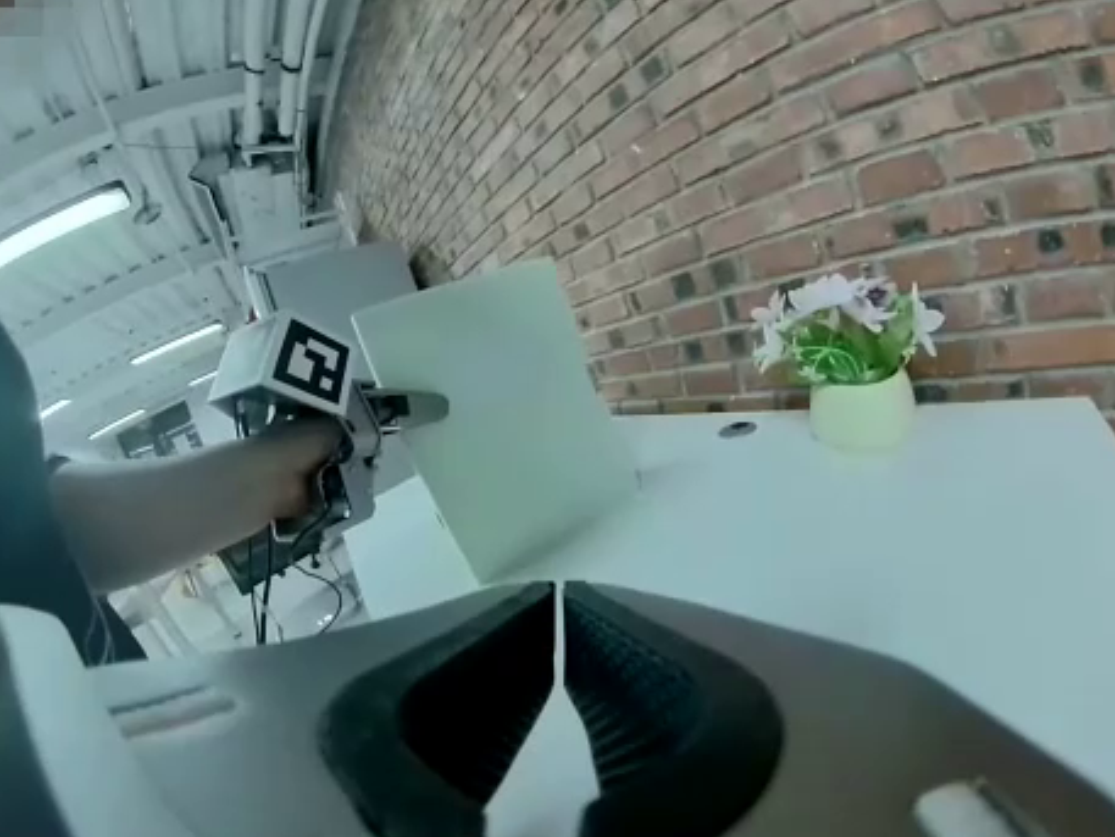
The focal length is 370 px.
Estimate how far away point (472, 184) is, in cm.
92.0
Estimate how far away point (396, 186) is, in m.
1.254
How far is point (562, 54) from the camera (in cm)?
55.8
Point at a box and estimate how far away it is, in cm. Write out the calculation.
Location: (496, 416)
Opposite edges: (409, 454), (589, 372)
Apparent size = √((589 - 409)² + (454 - 372)²) = 198 px
Physical size ≈ 22.6 cm
Depth = focal length × physical size / apparent size = 370 × 22.6 / 198 = 42.2 cm
